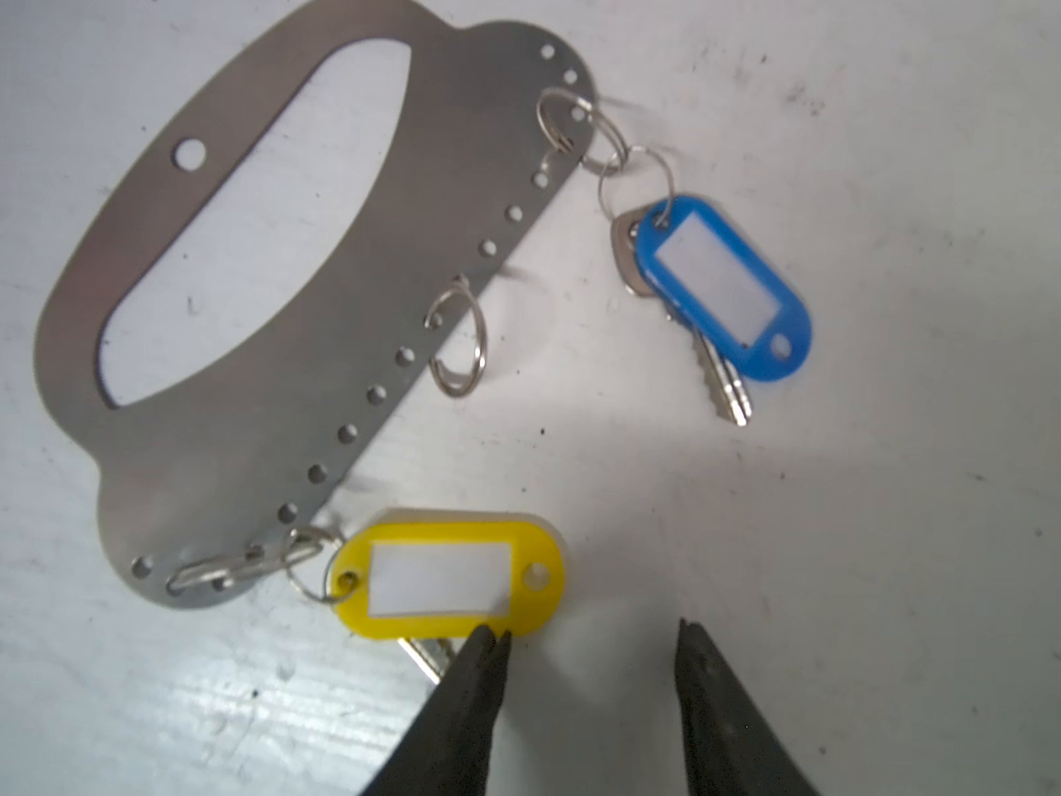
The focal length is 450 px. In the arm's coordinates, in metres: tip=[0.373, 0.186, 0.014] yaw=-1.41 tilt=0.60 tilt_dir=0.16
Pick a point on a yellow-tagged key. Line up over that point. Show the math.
Yellow-tagged key: at (449, 576)
Where the gripper would land: (586, 636)
Error right in the picture ≈ -0.030 m
Error up in the picture ≈ 0.013 m
Picture right, in the arm's axes = (cos(yaw), sin(yaw)) = (cos(-1.41), sin(-1.41)) = (0.160, -0.987)
Picture up, in the arm's axes = (-sin(yaw), cos(yaw)) = (0.987, 0.160)
Move = error right × picture right + error up × picture up = -0.030 × (0.160, -0.987) + 0.013 × (0.987, 0.160) = (0.008, 0.032) m
New position = tip + move = (0.373, 0.186) + (0.008, 0.032) = (0.381, 0.218) m
Distance to move = √(0.008² + 0.032²) = 0.033 m
Lined up before moving (within 0.02 m)? 0.033 ≥ 0.02, so no
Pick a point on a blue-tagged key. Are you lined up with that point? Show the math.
Blue-tagged key: at (721, 286)
Where the gripper would land: (586, 636)
Error right in the picture ≈ 0.032 m
Error up in the picture ≈ 0.074 m
Picture right, in the arm's axes = (cos(yaw), sin(yaw)) = (cos(-1.41), sin(-1.41)) = (0.160, -0.987)
Picture up, in the arm's axes = (-sin(yaw), cos(yaw)) = (0.987, 0.160)
Move = error right × picture right + error up × picture up = 0.032 × (0.160, -0.987) + 0.074 × (0.987, 0.160) = (0.078, -0.020) m
New position = tip + move = (0.373, 0.186) + (0.078, -0.020) = (0.451, 0.166) m
Distance to move = √(0.078² + (-0.020)²) = 0.081 m
Lined up (within 0.02 m)? 0.081 ≥ 0.02, so no
